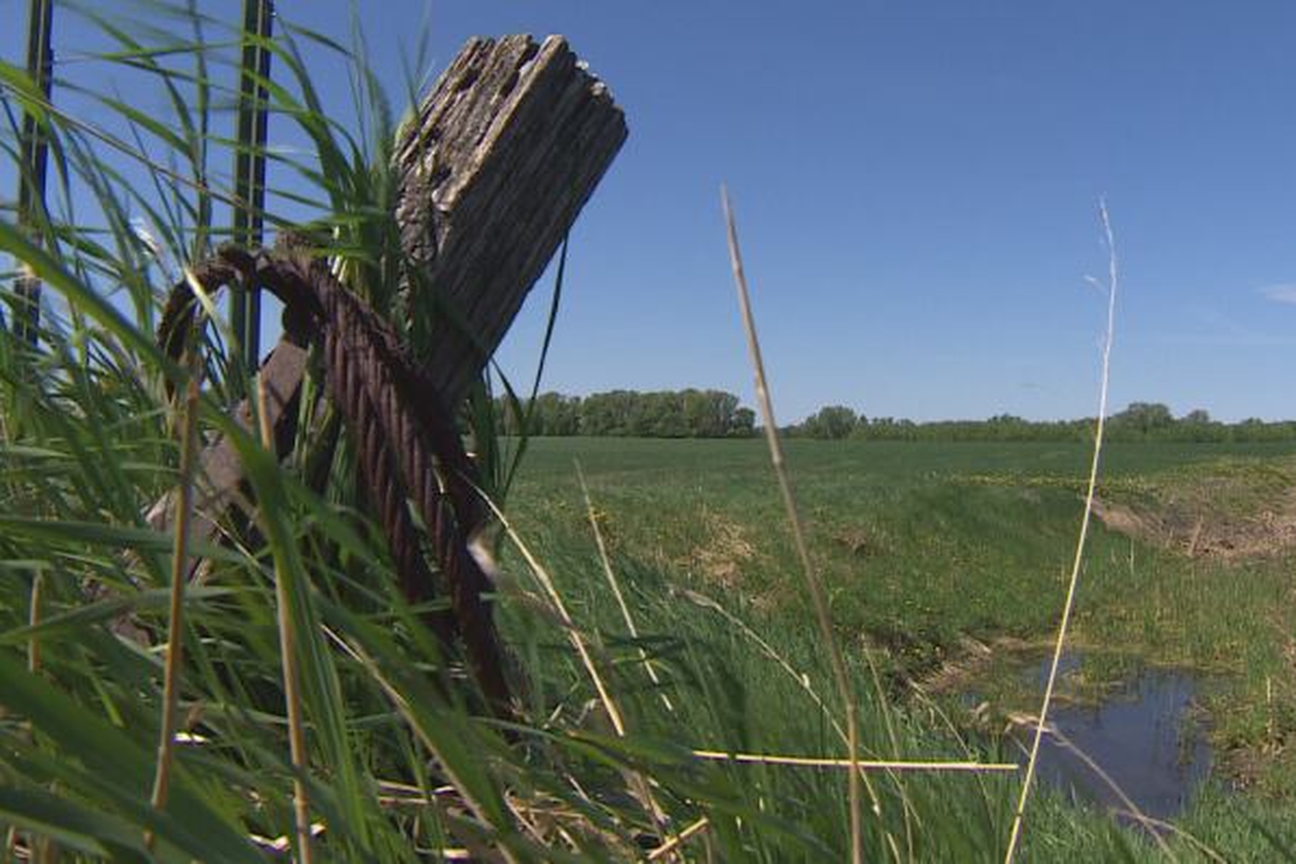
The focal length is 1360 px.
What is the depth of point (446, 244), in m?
1.119
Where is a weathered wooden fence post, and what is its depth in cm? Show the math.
Location: (461, 224)
Opposite edges: (209, 537), (582, 68)
Size in pixels = sqrt((582 - 209)^2 + (537 - 68)^2) = 599 px
Real size: about 49.8 cm
Depth = focal length * real size / size in pixels = 1360 * 49.8 / 599 = 113.1 cm
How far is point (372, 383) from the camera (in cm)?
103.6
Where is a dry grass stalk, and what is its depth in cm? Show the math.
Location: (176, 587)
Opposite edges: (155, 808), (194, 352)
Size in pixels = sqrt((194 - 155)^2 + (808 - 352)^2) = 458 px
Real size: about 27.9 cm
Depth = focal length * real size / size in pixels = 1360 * 27.9 / 458 = 82.8 cm
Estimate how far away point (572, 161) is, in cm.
114.7
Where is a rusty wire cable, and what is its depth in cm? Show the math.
Location: (380, 437)
Opposite edges: (229, 246), (511, 710)
Size in pixels = sqrt((511 - 229)^2 + (710 - 246)^2) = 543 px
Real size: about 41.5 cm
Depth = focal length * real size / size in pixels = 1360 * 41.5 / 543 = 103.9 cm
